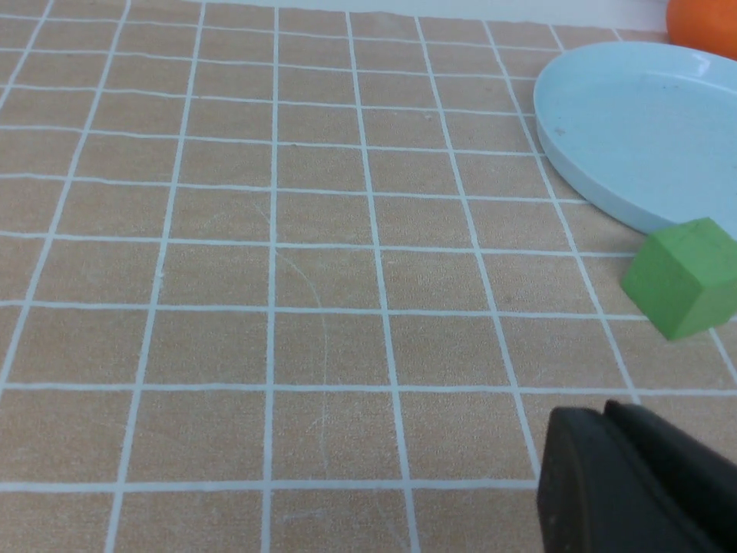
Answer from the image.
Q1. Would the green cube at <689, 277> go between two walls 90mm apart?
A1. Yes.

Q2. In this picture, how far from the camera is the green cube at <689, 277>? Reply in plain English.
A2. The green cube at <689, 277> lies at roughly 0.266m from the camera.

